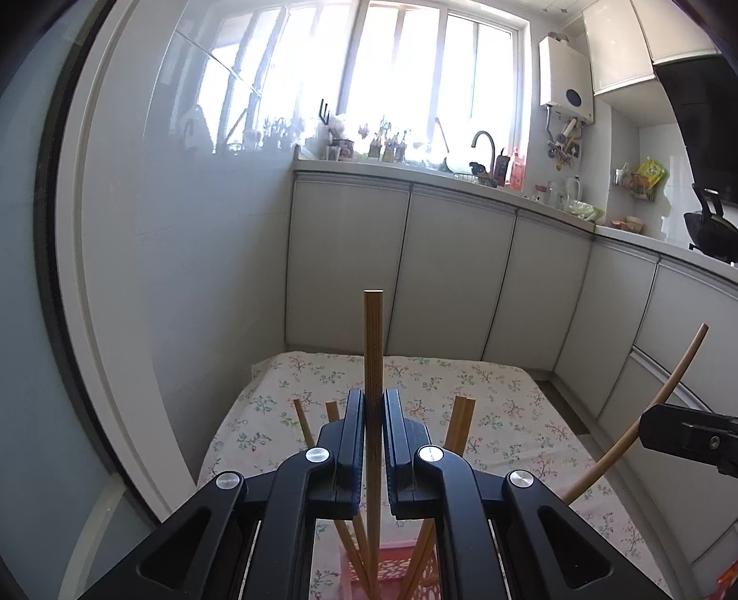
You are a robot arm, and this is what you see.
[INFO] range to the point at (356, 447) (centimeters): 8.1
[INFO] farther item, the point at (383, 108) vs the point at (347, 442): point at (383, 108)
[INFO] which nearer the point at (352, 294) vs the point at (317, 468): point at (317, 468)
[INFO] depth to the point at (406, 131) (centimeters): 140.7
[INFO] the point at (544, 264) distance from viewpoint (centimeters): 99.5
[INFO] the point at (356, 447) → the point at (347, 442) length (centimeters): 0.4
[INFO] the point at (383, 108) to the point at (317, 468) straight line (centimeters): 177.3
